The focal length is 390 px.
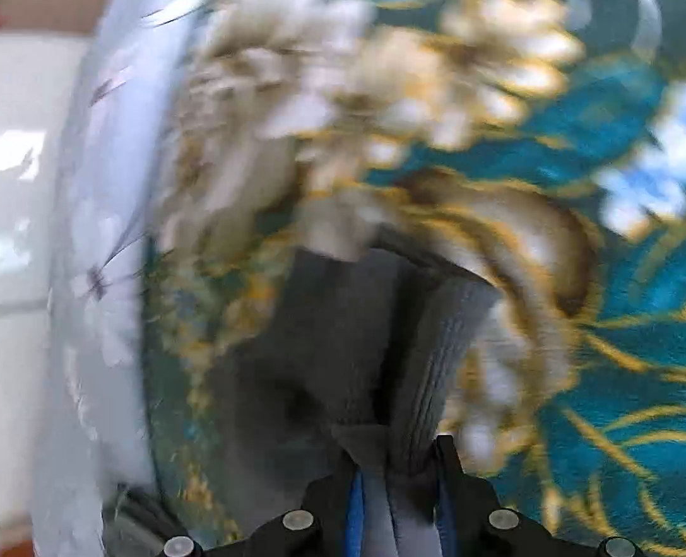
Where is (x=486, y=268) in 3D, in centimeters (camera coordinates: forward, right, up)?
(13.4, 5.2, 0.5)

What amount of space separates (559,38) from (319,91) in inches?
4.73

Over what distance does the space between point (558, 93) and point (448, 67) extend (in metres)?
0.05

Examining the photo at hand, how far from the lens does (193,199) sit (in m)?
0.27

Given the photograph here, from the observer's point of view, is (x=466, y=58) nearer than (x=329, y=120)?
Yes

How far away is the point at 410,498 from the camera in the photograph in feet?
0.32

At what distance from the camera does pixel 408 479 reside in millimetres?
98

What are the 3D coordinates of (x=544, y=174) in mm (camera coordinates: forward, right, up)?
(118, 68, 39)

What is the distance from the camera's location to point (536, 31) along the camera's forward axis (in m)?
0.12

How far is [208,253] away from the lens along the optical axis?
25.8 centimetres

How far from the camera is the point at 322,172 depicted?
0.19 metres

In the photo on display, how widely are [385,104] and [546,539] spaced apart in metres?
0.17

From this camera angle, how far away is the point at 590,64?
4.05 inches

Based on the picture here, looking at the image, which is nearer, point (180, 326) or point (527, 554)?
point (527, 554)

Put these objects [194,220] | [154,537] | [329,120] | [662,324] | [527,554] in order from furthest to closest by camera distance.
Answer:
[154,537], [194,220], [329,120], [662,324], [527,554]

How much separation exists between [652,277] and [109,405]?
1.704 ft

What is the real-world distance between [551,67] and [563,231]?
6.4cm

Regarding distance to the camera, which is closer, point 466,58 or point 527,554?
point 527,554

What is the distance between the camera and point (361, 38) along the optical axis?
0.17m

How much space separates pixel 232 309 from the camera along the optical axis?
24.1 centimetres

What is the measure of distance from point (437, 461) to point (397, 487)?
0.046ft

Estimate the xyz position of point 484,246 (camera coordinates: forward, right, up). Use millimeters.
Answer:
(134, 51, 13)

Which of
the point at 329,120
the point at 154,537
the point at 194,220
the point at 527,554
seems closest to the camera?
the point at 527,554
